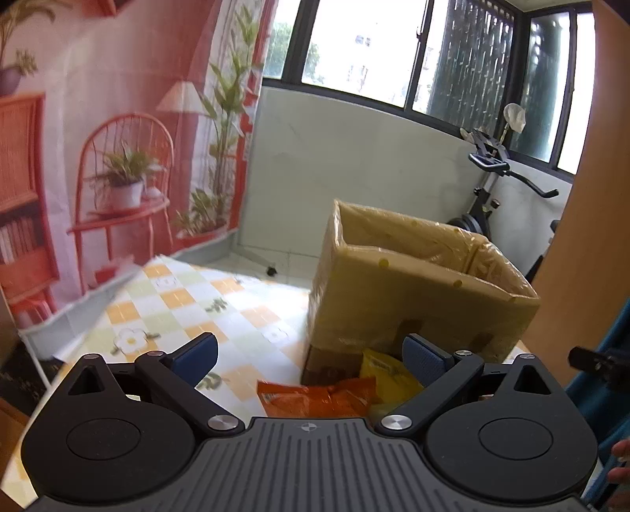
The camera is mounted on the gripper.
[request] The printed backdrop @ [99, 158] to the spot at [494, 124], how far? Answer in m.
[reply] 2.1 metres
[request] which of the printed backdrop @ [99, 158] and the checkered tablecloth @ [169, 311] does the camera see from farther away
[reply] The printed backdrop, it's more distant.
[request] closest to cam between the spot at [192, 55] and the spot at [477, 95]?
[reply] The spot at [192, 55] sits closer.
[request] Camera-to-spot at [267, 177] range? Answer in m.
[reply] About 1.7 metres.
[request] From where this photo was taken, how far away is the spot at [446, 91]? Answer in m.
[reply] 1.5 metres.
[request] What is the distance between the camera and the spot at [494, 124]? Answer in m.
[reply] Looks like 1.5 metres.
[request] Camera distance of the spot at [411, 73]? Answer in m.
[reply] Estimated at 1.5 metres.
